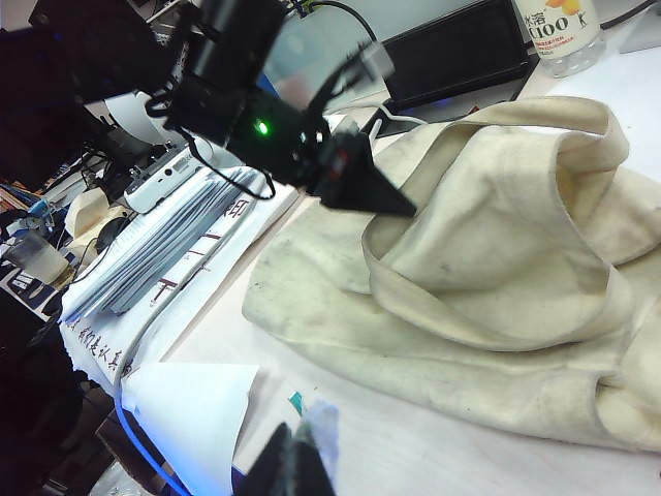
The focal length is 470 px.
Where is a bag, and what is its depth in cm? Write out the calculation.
Location: (516, 268)
Edge pixels: (451, 123), (451, 414)
Size in the image = 414 - 123 = 291 px
Physical size ≈ 18.6 cm
Depth = focal length · physical size / size in the image = 470 · 18.6 / 291 = 30.0 cm
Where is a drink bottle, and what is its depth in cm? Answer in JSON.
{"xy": [557, 31], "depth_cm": 48.2}
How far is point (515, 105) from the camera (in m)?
0.291
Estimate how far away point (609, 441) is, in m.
0.226
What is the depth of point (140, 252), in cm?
70.7
